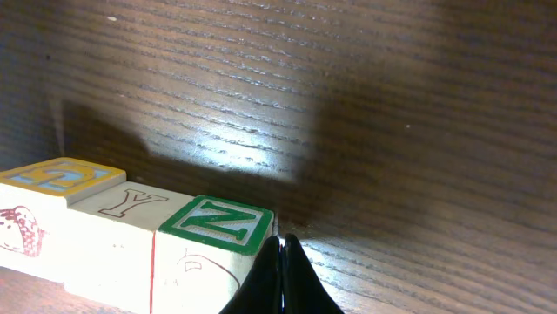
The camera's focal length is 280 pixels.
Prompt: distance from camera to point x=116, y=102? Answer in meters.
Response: 0.105

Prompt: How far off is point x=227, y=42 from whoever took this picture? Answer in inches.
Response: 3.6

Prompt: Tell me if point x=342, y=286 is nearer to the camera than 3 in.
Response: no

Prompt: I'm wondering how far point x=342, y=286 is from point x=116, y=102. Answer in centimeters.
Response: 10.8

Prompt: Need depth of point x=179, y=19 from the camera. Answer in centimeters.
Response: 9.4

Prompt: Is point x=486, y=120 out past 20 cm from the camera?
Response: no

